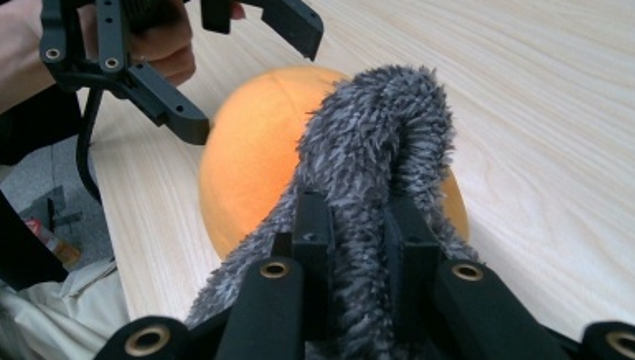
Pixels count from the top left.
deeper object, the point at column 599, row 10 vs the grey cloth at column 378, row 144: the point at column 599, row 10
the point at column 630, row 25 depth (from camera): 29 cm
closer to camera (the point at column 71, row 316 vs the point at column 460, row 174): the point at column 460, row 174
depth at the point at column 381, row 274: 8 cm
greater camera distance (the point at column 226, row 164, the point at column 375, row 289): the point at column 226, row 164
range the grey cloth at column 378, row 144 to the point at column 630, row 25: 32 cm
